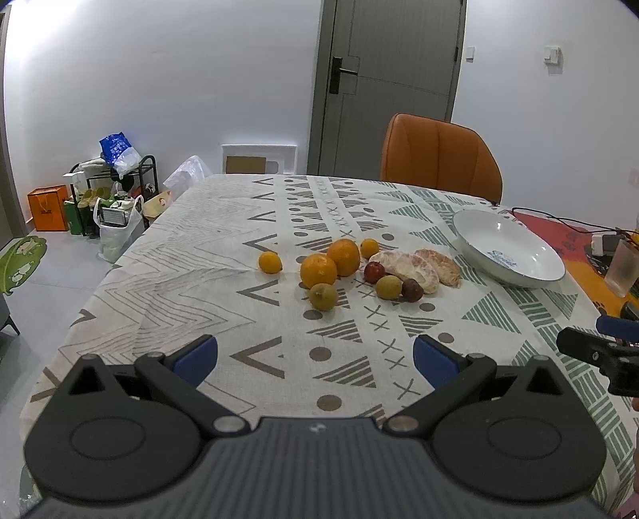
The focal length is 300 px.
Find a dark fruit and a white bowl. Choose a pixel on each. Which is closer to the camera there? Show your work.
Dark fruit: pixel (411, 290), depth ~ 30.5 cm
White bowl: pixel (511, 253), depth ~ 42.7 cm
Compare the depths: 30.5 < 42.7
Closer to the camera: dark fruit
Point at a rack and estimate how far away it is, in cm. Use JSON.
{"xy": [147, 165], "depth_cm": 159.1}
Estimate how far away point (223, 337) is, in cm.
24.3
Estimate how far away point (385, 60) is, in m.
1.424
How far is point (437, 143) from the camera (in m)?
0.868
